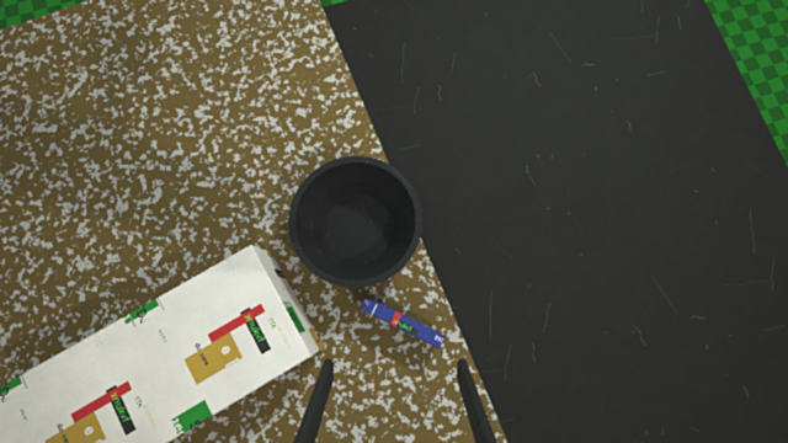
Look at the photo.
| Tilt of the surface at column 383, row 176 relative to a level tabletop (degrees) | 71 |
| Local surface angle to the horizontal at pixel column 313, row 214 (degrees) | 63 |
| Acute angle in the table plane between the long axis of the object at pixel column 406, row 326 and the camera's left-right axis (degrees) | 26 |
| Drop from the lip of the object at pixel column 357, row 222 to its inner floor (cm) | 3 |
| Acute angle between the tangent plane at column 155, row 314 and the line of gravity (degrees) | 90 |
